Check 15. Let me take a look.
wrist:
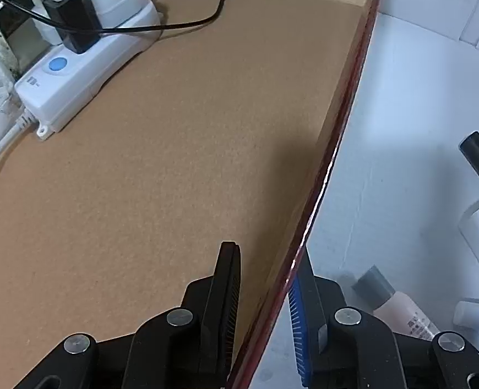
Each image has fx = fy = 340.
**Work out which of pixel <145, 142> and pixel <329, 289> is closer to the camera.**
pixel <329, 289>

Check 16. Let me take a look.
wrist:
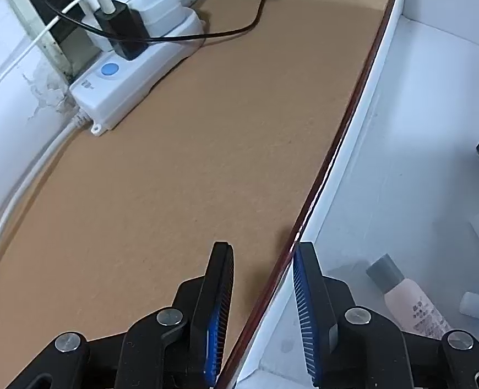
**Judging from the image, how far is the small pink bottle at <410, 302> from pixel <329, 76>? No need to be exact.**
17 centimeters

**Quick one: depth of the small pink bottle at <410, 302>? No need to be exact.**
15 centimeters

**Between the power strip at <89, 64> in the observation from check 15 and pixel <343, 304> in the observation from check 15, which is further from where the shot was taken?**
the power strip at <89, 64> in the observation from check 15

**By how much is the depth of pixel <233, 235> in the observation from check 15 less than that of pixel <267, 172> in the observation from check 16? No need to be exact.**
4 centimeters

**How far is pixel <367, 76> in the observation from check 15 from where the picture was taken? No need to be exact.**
21 centimeters

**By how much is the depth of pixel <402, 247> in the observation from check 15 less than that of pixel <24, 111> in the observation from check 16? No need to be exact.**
6 centimeters

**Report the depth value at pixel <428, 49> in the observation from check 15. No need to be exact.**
22 centimeters

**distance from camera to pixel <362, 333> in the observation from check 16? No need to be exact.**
7 centimeters

